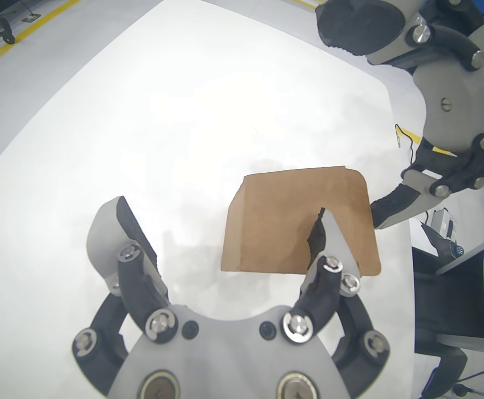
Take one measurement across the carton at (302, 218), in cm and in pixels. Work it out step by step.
Real size: about 8.2 cm
Opposite edges: (301, 274), (303, 169)
Size in pixels = sqrt((303 - 301)^2 + (274 - 169)^2) = 105 px
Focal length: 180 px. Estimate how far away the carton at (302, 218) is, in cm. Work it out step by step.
Depth = focal length * real size / size in pixels = 180 * 8.2 / 105 = 14.1 cm
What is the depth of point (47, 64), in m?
1.03
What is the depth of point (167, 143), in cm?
24.8
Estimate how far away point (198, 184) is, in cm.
23.7
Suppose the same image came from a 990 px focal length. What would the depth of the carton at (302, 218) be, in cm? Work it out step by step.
Depth = focal length * real size / size in pixels = 990 * 8.2 / 105 = 77.3 cm
